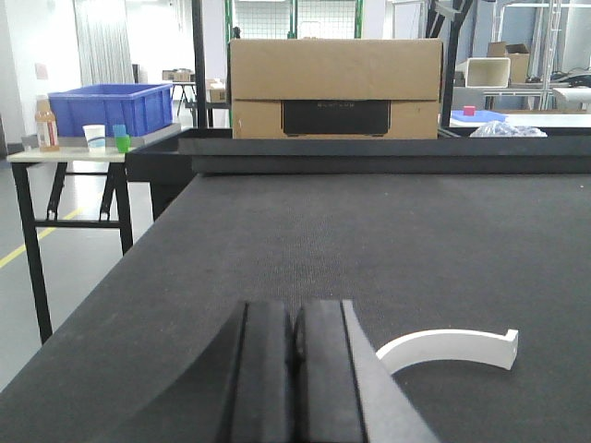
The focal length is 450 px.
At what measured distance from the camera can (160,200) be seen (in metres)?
1.184

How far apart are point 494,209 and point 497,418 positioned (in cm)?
51.4

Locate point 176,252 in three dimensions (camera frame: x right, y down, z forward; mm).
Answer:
(-144, 68, 607)

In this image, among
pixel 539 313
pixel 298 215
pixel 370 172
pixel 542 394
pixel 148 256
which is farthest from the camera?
pixel 370 172

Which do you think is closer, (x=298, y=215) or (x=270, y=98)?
(x=298, y=215)

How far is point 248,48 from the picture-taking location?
3.615ft

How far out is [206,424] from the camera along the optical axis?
6.9 centimetres

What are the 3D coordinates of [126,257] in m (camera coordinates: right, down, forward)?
(-0.205, 0.073, 0.591)

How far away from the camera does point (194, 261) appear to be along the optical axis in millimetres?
578

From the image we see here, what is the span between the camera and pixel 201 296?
491 mm

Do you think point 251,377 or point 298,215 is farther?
point 298,215

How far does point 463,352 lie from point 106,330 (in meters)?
0.317

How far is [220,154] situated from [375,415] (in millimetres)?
955

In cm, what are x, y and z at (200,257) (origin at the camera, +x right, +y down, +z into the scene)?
(-10.9, 7.2, 59.1)

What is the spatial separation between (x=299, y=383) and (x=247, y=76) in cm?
109.7

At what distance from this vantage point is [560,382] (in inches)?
14.10

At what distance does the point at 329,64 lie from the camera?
3.619 ft

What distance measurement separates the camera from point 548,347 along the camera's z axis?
1.319 feet

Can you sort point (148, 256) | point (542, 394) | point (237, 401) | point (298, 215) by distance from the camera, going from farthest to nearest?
point (298, 215) > point (148, 256) > point (542, 394) > point (237, 401)

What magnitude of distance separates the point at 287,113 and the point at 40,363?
858mm

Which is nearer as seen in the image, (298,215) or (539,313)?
(539,313)

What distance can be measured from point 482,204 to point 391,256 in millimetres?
303

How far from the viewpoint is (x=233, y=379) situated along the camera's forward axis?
0.081 meters
